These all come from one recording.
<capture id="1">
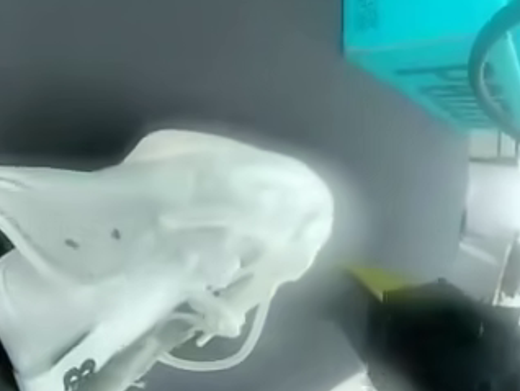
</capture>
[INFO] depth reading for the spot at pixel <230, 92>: 21.9 centimeters.
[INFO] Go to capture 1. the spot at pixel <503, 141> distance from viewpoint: 227.6 centimeters.
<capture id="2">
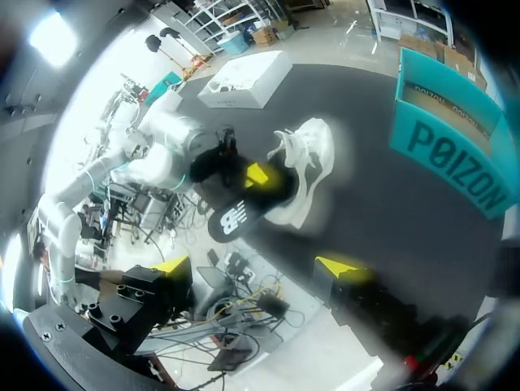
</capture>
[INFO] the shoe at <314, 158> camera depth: 35.5 centimeters.
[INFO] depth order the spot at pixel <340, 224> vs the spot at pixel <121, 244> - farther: The spot at pixel <121, 244>.
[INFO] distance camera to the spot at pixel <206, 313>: 99.5 centimeters.
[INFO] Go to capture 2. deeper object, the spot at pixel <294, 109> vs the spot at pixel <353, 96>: The spot at pixel <294, 109>.
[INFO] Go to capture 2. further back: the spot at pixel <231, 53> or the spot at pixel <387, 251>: The spot at pixel <231, 53>.
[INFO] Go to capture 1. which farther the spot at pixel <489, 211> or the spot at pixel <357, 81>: The spot at pixel <489, 211>.
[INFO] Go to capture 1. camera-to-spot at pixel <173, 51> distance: 18.8 centimeters.
